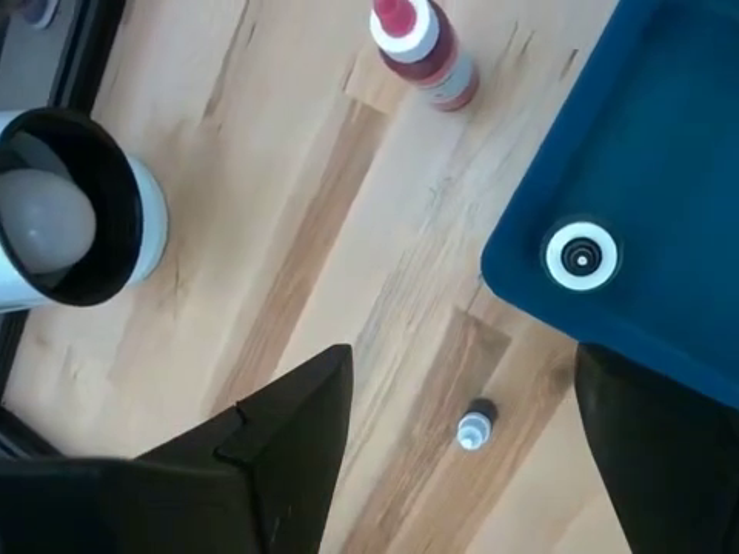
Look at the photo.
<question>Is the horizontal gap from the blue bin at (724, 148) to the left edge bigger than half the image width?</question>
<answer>yes</answer>
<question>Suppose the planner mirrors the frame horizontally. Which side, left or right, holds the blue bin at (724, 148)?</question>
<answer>left</answer>
